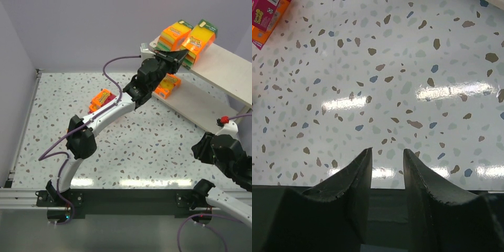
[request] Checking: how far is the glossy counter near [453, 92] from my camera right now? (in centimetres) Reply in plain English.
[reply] The depth at the glossy counter near [453, 92] is 36.4 centimeters.
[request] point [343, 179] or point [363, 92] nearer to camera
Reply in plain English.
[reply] Comparing point [343, 179] with point [363, 92], the nearer to the camera is point [343, 179].
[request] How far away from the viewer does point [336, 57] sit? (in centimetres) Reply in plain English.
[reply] Judging by eye, point [336, 57] is 45.1 centimeters from the camera.
